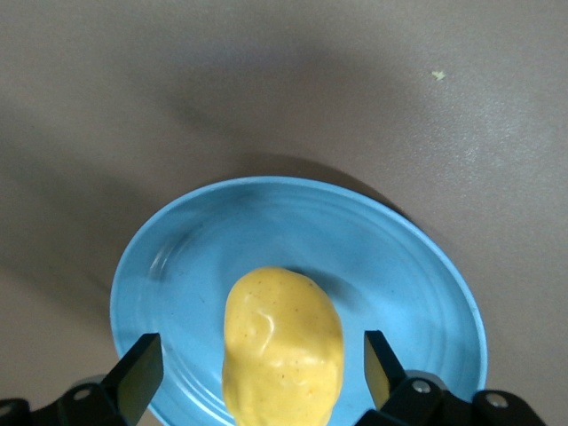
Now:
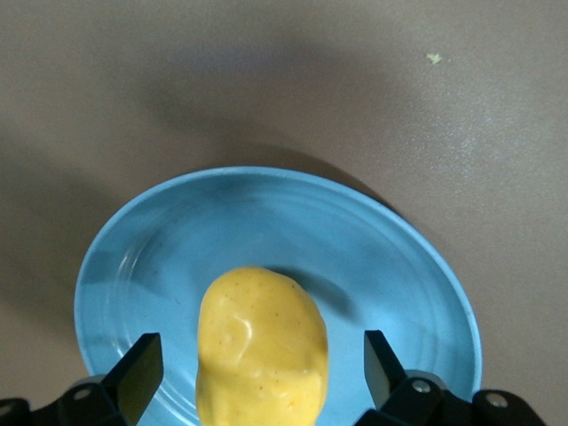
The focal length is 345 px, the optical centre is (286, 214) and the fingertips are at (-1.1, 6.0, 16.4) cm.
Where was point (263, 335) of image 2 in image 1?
[284, 329]
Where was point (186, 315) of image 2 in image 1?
[211, 312]
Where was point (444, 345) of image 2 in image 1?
[452, 340]
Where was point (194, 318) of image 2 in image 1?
[218, 314]
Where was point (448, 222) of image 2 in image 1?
[454, 225]
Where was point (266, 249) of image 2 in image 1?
[286, 251]
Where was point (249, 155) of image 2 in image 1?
[268, 165]
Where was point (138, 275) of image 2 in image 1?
[166, 275]
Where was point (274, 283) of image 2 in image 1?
[293, 282]
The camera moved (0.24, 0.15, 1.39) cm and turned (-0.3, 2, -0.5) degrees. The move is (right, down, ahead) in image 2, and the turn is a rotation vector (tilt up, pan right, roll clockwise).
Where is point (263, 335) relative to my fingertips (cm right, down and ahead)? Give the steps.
Match in image 1: (284, 329)
Lens distortion: small
With the camera's turn undone = (284, 329) rotated by (0.3, -2, 0.5) degrees = (271, 327)
Disparity in x = 271 - 263 = 8 px, too small to triangulate
Depth ≈ 13.3 cm
Right of the camera = (x - centre x) * depth / focal length = (263 - 286) * 13.3 / 345 = -0.9 cm
Down from the camera = (y - centre y) * depth / focal length = (335 - 214) * 13.3 / 345 = 4.7 cm
From the fingertips = (right, down, depth) - fingertips = (-0.9, 4.7, 13.3) - (-1.1, 6.0, 16.4) = (0.2, -1.3, -3.1) cm
Between the fingers? maybe
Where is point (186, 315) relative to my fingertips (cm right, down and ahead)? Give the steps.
Match in image 1: (211, 312)
Lens distortion: small, but the parallax is too slight for a reliable depth
Depth ≈ 18.6 cm
Right of the camera = (x - centre x) * depth / focal length = (186 - 286) * 18.6 / 345 = -5.4 cm
Down from the camera = (y - centre y) * depth / focal length = (315 - 214) * 18.6 / 345 = 5.4 cm
From the fingertips = (right, down, depth) - fingertips = (-5.4, 5.4, 18.6) - (-1.1, 6.0, 16.4) = (-4.3, -0.6, 2.2) cm
Between the fingers? no
